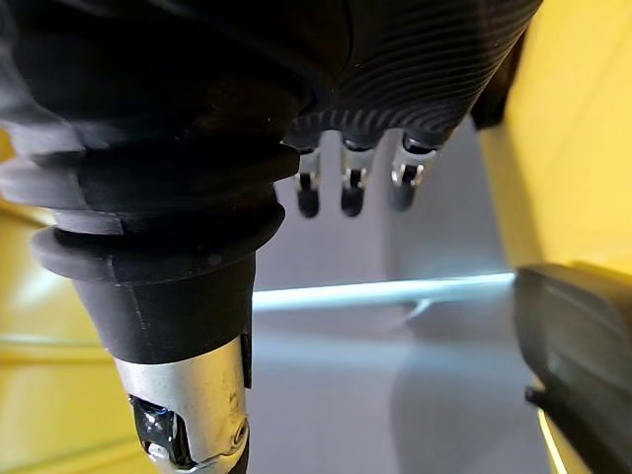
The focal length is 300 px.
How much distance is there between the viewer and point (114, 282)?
0.061 metres

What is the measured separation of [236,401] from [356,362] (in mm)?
831

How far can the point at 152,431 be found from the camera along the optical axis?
0.078 metres

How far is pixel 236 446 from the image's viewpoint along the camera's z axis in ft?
0.301

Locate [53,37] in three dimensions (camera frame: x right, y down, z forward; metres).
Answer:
(-0.032, -0.026, 0.036)

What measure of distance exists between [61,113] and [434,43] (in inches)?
2.90

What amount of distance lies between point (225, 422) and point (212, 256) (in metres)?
0.054

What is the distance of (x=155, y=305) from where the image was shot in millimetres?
66

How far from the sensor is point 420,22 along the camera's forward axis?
6.3 centimetres

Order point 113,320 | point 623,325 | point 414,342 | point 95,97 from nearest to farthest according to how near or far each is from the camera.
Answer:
point 95,97 → point 113,320 → point 623,325 → point 414,342

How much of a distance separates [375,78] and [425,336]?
2.811 feet

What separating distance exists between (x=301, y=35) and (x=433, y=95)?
0.166 feet

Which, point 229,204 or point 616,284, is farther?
point 616,284

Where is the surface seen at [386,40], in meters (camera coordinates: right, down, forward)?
(0.017, -0.045, 0.064)

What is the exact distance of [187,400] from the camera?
0.077 m

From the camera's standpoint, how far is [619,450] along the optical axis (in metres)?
0.228

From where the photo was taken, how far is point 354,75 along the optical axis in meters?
0.073

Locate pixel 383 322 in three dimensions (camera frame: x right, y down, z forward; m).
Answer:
(0.218, 0.209, 0.868)

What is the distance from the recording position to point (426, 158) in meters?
0.145

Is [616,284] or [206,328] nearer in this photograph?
[206,328]

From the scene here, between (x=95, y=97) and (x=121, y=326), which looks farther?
(x=121, y=326)

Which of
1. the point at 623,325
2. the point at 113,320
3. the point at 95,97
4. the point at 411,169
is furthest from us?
the point at 623,325

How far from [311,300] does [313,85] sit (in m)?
0.904
